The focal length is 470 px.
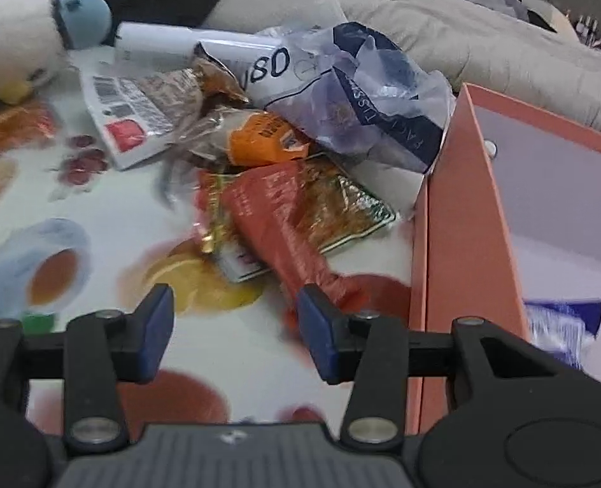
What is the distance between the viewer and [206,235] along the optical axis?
30.5cm

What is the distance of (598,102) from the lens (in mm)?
615

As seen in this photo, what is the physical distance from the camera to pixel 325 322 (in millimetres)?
104

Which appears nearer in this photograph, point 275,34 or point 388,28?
point 275,34

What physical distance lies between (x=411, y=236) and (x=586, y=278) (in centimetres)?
17.4

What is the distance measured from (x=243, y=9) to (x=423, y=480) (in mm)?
611

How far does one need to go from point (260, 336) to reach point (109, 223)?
5.07 inches

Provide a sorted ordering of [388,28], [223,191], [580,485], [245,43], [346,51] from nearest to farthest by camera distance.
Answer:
[580,485] < [223,191] < [346,51] < [245,43] < [388,28]

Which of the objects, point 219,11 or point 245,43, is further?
point 219,11

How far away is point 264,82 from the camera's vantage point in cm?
42.4

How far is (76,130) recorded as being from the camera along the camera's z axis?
1.213 ft

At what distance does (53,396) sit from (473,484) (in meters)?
0.210

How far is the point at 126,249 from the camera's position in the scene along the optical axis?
0.287 m

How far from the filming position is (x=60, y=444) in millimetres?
55

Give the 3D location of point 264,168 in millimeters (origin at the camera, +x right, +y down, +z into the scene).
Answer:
(-25, -53, 328)

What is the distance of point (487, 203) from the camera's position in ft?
0.701

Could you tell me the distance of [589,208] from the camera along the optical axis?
1.182 feet

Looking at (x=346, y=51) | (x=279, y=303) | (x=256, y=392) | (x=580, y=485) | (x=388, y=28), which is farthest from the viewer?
(x=388, y=28)

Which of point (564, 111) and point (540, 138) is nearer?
point (540, 138)

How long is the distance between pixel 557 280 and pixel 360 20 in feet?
1.388

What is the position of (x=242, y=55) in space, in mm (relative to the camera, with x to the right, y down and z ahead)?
(-57, -193, 454)

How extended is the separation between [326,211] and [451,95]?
13.7 cm

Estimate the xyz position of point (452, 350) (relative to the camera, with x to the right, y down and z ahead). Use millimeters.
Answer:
(31, 22, 91)
